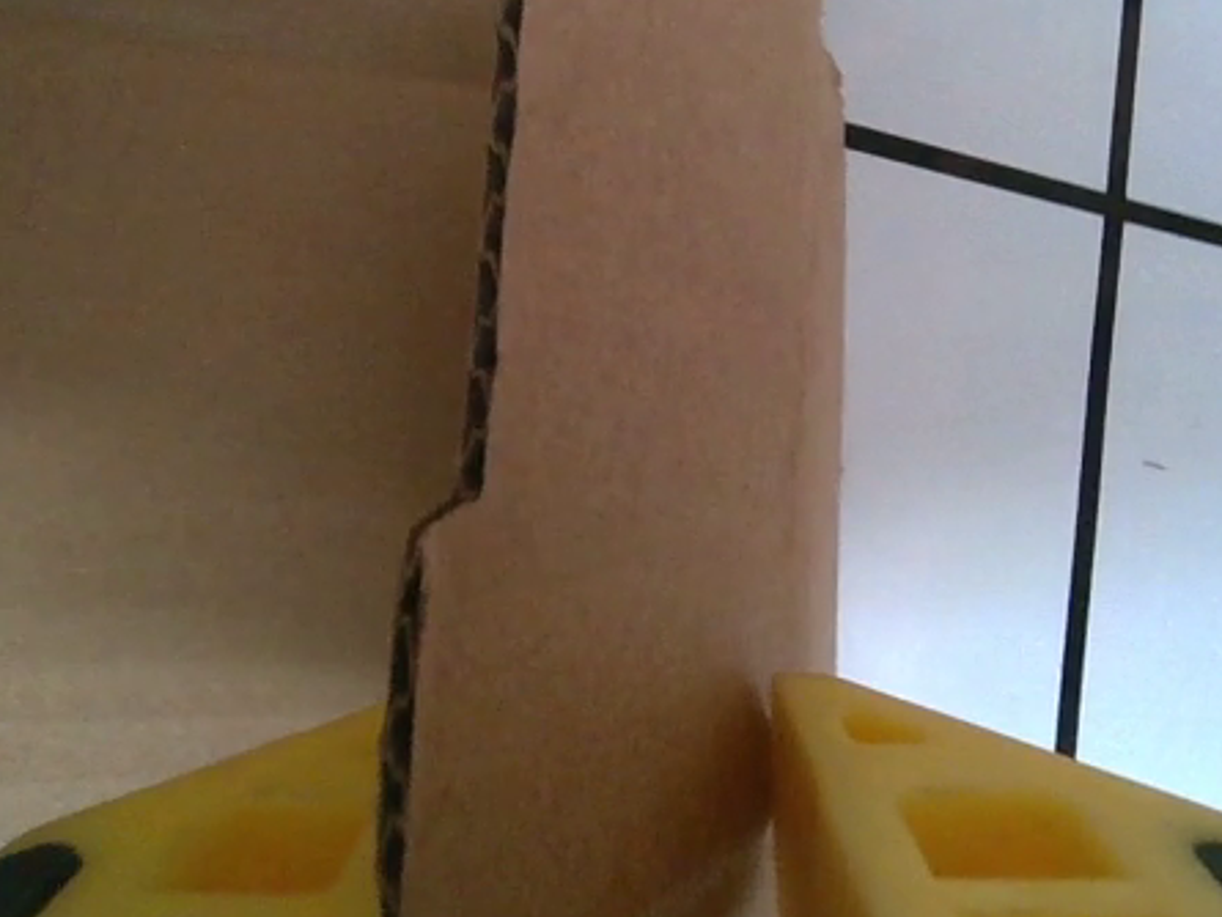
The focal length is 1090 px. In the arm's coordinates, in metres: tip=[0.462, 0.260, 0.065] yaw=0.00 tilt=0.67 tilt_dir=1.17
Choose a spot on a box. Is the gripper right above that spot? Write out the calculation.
Box: pixel (152, 37)
Going straight down, the gripper lands at: (630, 738)
Error right in the picture: about -0.046 m
Error up in the picture: about 0.078 m
Picture right, in the arm's axes = (cos(yaw), sin(yaw)) = (cos(0.00), sin(0.00)) = (1.000, 0.000)
Picture up, in the arm's axes = (-sin(yaw), cos(yaw)) = (0.000, 1.000)
Move = error right * picture right + error up * picture up = -0.046 * (1.000, 0.000) + 0.078 * (0.000, 1.000) = (-0.046, 0.078) m
Target = tip + move = (0.462, 0.260) + (-0.046, 0.078) = (0.416, 0.338) m
Length of the move = sqrt((-0.046)^2 + 0.078^2) = 0.091 m
Lined up (within 0.02 m)? 0.091 >= 0.02, so no
